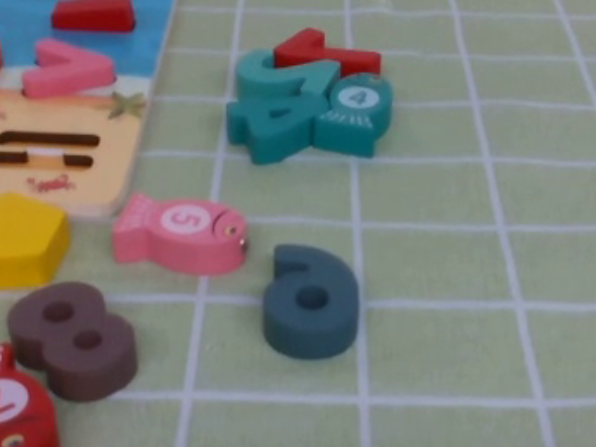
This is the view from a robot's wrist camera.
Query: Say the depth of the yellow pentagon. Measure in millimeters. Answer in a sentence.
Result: The depth is 377 millimeters.
